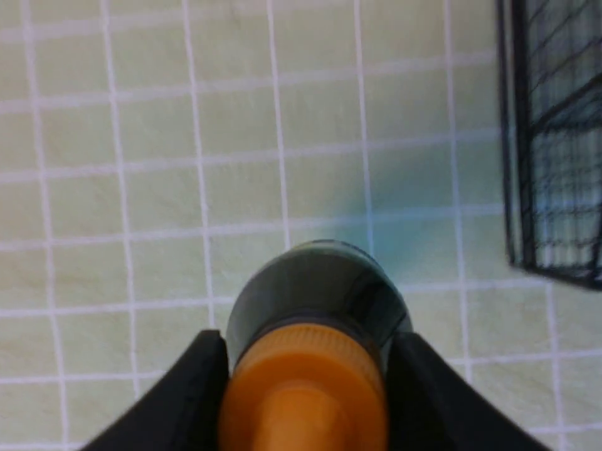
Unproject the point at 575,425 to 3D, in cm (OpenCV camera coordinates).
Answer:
(15.0, 11.0, 31.2)

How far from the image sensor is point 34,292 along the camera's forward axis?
0.343m

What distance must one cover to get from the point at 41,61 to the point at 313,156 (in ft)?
0.565

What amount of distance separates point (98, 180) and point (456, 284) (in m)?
0.217

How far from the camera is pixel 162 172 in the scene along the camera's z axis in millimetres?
334

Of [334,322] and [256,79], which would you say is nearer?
[334,322]

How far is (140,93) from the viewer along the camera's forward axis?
33.3 cm

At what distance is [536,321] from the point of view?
0.313 metres

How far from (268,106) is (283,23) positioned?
1.84 inches

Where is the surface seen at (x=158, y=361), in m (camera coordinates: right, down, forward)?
(-0.085, 0.081, 0.336)

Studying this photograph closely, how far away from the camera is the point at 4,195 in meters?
0.344

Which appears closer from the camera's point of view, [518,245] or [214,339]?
[214,339]

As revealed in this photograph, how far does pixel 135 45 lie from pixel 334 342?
0.283 m

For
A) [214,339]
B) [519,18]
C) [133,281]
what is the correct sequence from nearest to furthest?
[214,339] < [519,18] < [133,281]

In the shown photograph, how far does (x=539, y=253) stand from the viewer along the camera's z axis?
312 mm

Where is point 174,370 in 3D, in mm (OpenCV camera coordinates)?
(-22, 25, 96)

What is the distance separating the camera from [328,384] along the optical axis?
0.094m

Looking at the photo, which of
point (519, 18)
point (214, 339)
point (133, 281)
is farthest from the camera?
point (133, 281)

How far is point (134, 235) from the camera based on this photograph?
33.7 centimetres

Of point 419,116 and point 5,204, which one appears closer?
point 419,116

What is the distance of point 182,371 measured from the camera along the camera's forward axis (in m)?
0.096

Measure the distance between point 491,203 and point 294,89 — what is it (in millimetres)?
127

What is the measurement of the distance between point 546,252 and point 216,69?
0.211 meters
